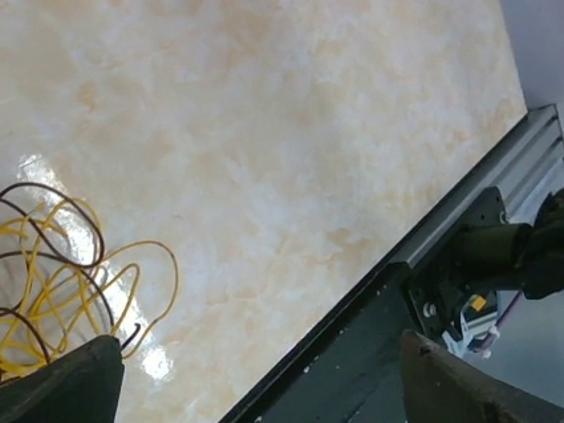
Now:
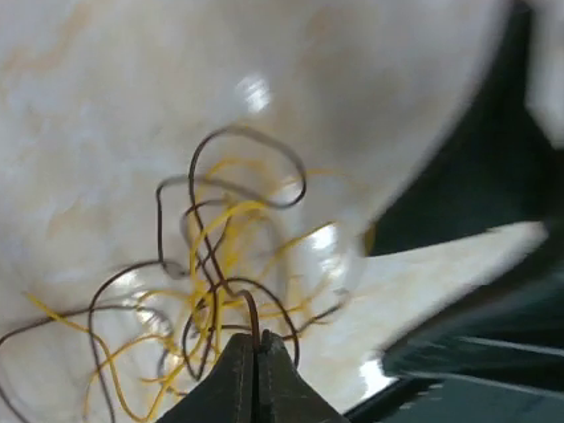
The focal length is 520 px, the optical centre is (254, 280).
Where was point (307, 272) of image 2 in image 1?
[112, 323]
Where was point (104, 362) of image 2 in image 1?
out of view
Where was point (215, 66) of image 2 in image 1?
out of view
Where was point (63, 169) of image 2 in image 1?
out of view
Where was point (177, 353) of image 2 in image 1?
out of view
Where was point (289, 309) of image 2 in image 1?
hidden
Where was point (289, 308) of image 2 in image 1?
hidden
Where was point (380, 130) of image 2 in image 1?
[160, 185]
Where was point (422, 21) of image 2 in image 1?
[181, 93]
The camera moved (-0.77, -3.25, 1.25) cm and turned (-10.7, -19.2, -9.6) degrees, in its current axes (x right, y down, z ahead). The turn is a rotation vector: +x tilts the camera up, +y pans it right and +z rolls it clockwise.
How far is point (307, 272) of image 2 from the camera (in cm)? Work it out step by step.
Same point in image 1: (112, 323)
Lens distortion: small
Corrected for the turn = (112, 323) rotated by (10.7, 19.2, 9.6) degrees = (292, 216)
Disparity in y = 216 - 272 = -56 px
Pixels from centre = 216 - 280 = -64 px
Depth = (focal length * move down - pixels from centre * move ahead) / disparity = (520 * (-3.25) - (-64) * 1.25) / (-56) = (-1690 - (-80)) / (-56) = -1610 / (-56) = 28.8 cm
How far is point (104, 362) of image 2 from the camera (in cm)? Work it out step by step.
Same point in image 1: out of view, so can't triangulate
Estimated depth: about 26.3 cm
